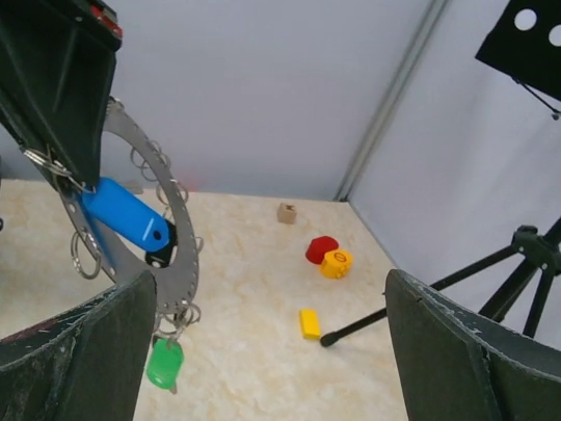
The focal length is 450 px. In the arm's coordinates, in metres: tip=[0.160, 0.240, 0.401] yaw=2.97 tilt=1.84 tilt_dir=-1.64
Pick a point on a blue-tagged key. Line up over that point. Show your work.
Blue-tagged key: at (112, 204)
Spot straight below the gripper: below the picture
Offset right in the picture ≈ -0.067 m
Offset up in the picture ≈ 0.066 m
Picture right, in the arm's axes = (cos(yaw), sin(yaw)) = (cos(2.97), sin(2.97)) = (-0.985, 0.171)
Picture up, in the arm's axes = (-sin(yaw), cos(yaw)) = (-0.171, -0.985)
Move = offset right · picture right + offset up · picture up = -0.067 · (-0.985, 0.171) + 0.066 · (-0.171, -0.985) = (0.055, -0.076) m
Target = tip + move = (0.160, 0.240) + (0.055, -0.076) = (0.215, 0.164) m
Distance to move = √(0.055² + (-0.076)²) = 0.094 m
Lined up before the move (within 0.02 m)? 0.094 ≥ 0.02, so no
